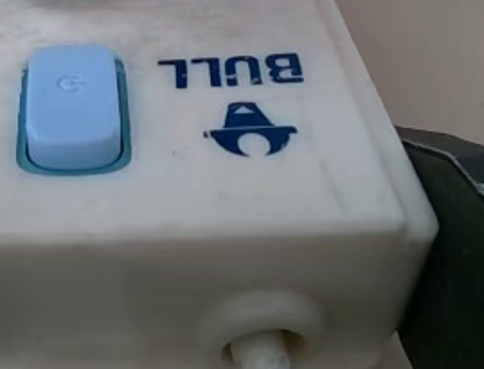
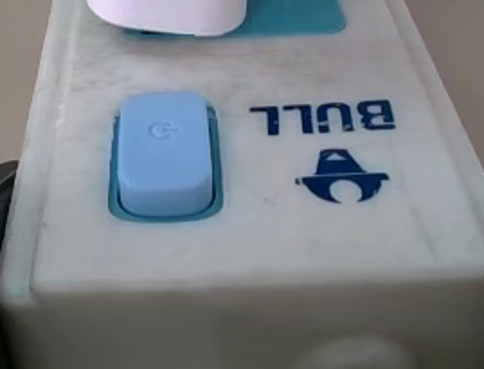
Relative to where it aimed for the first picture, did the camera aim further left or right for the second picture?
left
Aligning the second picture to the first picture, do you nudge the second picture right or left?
left
